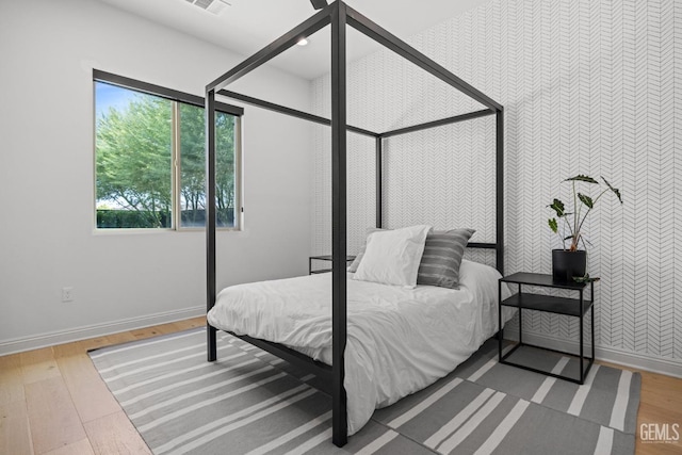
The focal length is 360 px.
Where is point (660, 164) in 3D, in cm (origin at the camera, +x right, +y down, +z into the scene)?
(194, -38, 219)

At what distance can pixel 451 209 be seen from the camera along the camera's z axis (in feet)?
10.4

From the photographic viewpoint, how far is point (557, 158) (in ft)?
8.49

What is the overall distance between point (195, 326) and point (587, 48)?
3.70m

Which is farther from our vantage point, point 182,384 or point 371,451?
point 182,384

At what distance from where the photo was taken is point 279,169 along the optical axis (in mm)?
4215

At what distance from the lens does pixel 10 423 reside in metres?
1.67

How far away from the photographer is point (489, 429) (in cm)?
159

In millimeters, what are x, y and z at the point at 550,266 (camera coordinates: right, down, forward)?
(1519, 286, 2617)

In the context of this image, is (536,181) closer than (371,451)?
No

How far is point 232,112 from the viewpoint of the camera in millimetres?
3816

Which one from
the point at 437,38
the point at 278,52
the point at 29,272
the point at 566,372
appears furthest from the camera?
the point at 437,38

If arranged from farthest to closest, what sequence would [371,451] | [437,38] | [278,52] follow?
1. [437,38]
2. [278,52]
3. [371,451]

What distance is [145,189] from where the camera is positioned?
10.9ft

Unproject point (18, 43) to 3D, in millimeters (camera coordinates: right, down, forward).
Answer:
(-2273, -1300, 2545)

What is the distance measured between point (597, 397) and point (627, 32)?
2.23 metres

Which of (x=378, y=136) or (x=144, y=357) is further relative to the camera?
(x=378, y=136)

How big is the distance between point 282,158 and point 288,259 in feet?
3.93

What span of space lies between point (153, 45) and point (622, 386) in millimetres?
4232

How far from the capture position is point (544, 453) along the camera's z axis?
1425 millimetres

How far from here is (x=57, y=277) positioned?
2.71 metres

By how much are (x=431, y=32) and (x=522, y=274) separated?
89.3 inches

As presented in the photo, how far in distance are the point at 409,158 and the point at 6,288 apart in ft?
10.8
